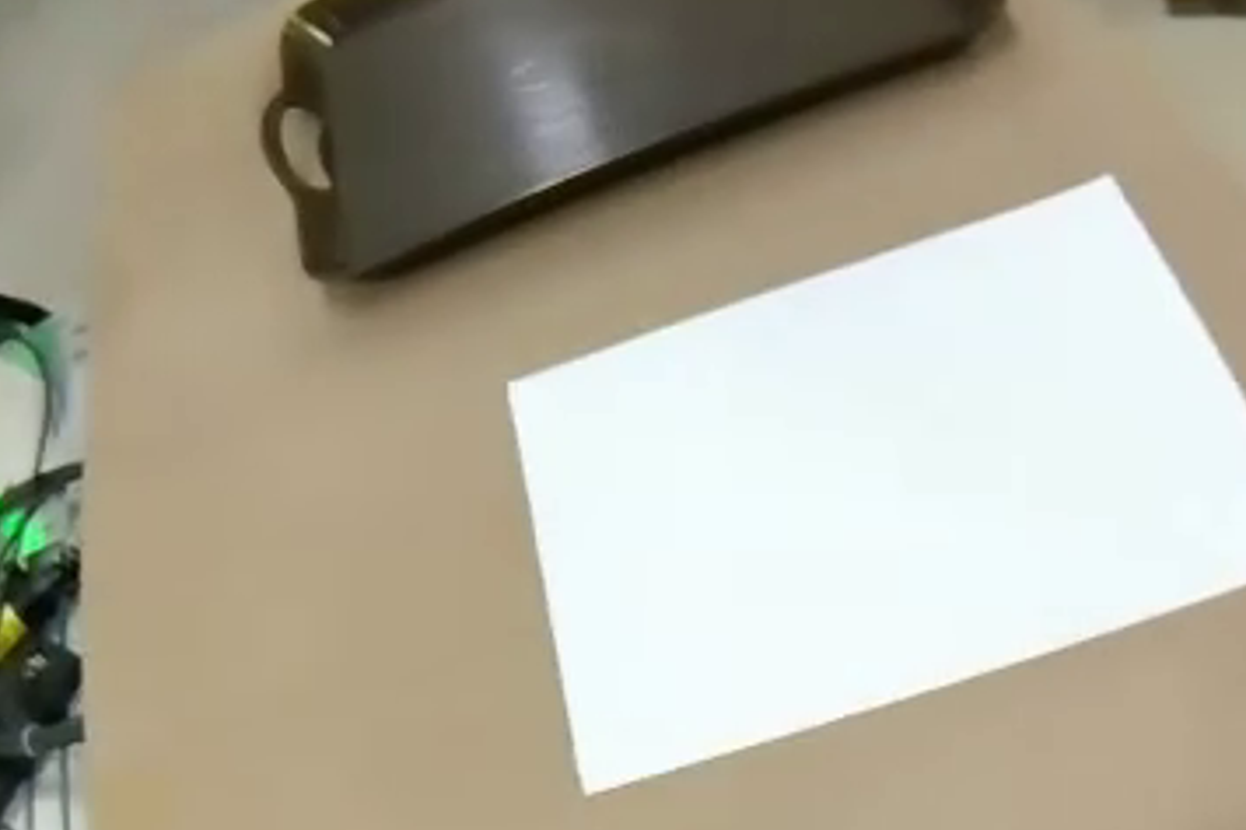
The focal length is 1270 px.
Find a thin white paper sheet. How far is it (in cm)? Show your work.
Pixel: (950, 460)
Edge pixels: (548, 595), (1224, 365)
Apparent size = sqrt((1224 - 548)**2 + (595 - 365)**2) = 714 px
Actual size ~ 29.7 cm
Distance = focal length * actual size / apparent size = 1270 * 29.7 / 714 = 52.8 cm
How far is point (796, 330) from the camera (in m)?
0.548
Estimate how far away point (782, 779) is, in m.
0.454
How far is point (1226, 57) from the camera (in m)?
1.697
